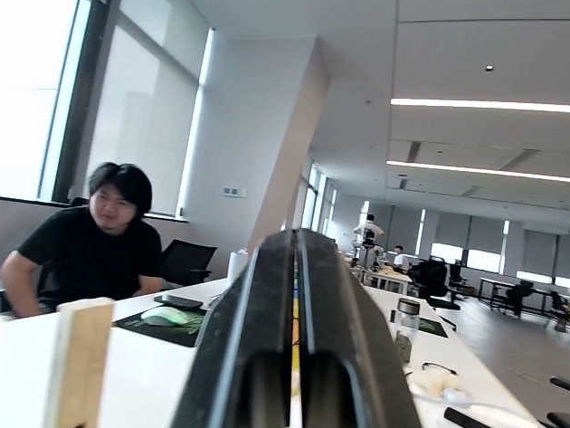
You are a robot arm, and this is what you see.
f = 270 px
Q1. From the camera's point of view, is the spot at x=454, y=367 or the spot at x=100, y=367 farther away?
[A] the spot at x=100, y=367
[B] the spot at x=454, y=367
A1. [B]

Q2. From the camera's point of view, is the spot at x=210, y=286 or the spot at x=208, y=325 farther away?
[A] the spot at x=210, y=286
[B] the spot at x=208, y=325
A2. [A]

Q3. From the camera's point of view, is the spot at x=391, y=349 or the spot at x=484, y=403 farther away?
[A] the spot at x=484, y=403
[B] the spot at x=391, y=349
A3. [A]

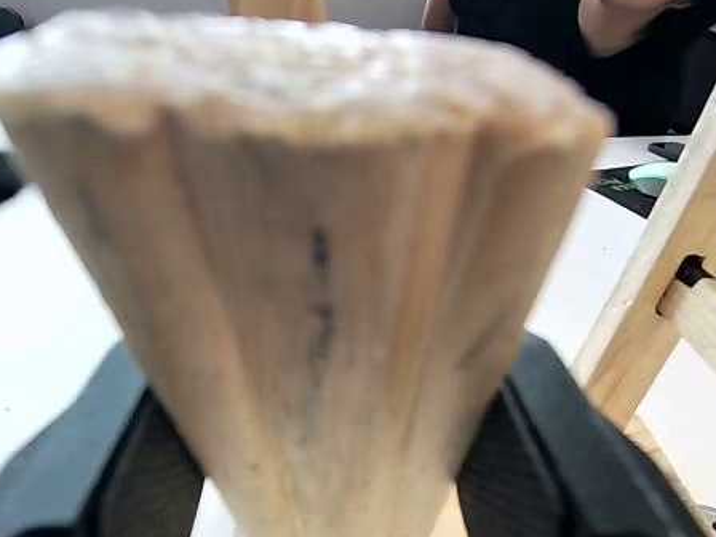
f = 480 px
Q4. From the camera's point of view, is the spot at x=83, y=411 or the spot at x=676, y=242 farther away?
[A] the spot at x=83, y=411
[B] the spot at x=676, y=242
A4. [B]

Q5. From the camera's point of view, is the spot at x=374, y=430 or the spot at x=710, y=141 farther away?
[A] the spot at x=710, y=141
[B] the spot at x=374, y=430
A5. [A]

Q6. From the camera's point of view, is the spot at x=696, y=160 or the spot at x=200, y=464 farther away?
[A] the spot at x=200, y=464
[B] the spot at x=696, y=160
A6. [B]

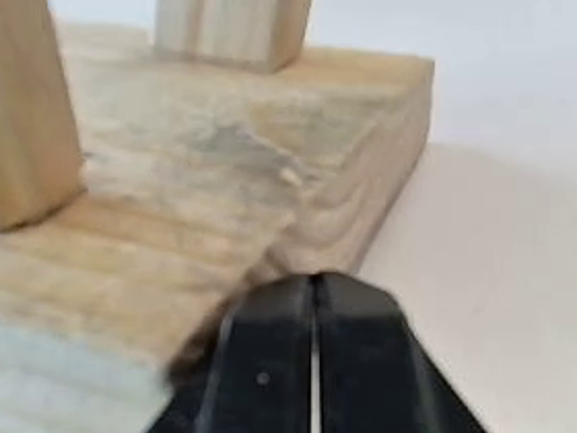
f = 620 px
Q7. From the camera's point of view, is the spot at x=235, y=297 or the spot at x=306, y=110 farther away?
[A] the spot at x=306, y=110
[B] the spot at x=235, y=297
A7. [A]

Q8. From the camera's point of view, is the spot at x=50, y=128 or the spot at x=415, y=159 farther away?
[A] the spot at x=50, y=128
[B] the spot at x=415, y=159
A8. [B]

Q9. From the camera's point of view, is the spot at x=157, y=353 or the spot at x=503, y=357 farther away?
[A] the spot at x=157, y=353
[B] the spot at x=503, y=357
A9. [B]

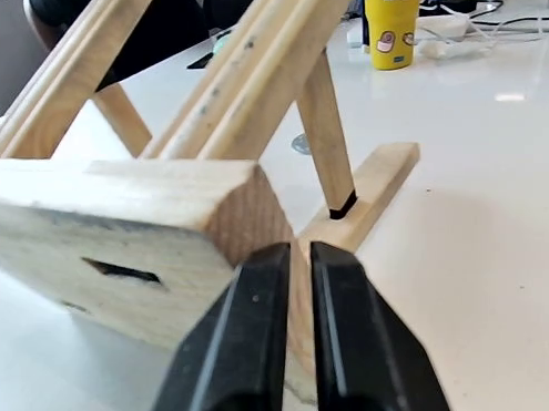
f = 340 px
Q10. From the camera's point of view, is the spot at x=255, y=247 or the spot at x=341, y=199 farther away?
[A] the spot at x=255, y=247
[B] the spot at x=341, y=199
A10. [B]

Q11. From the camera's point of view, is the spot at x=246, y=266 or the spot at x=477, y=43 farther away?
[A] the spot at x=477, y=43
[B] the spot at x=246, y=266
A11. [A]

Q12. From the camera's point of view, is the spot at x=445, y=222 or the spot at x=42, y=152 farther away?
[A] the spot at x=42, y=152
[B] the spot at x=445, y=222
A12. [B]

